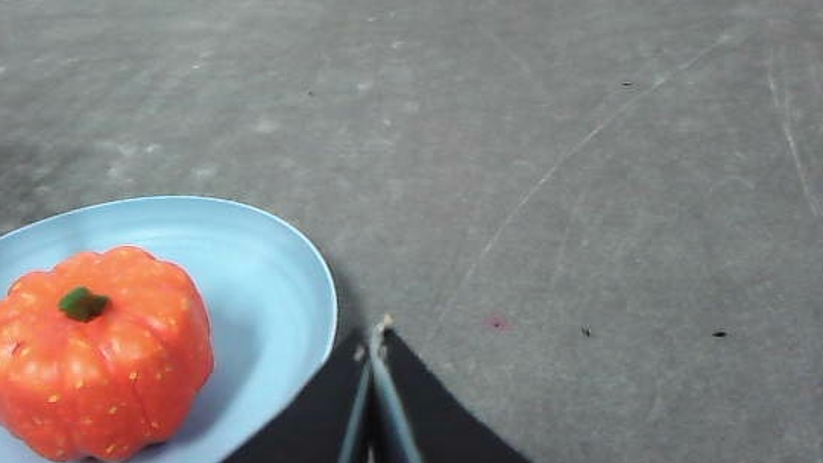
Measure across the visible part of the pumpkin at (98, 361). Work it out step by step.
Real size ≈ 7.7 cm
Edges: (61, 262), (133, 454)
Size in the image = √((133 - 61)² + (454 - 262)²) = 205 px
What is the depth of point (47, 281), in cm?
25.5
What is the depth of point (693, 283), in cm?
30.7
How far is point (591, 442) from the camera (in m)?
0.245
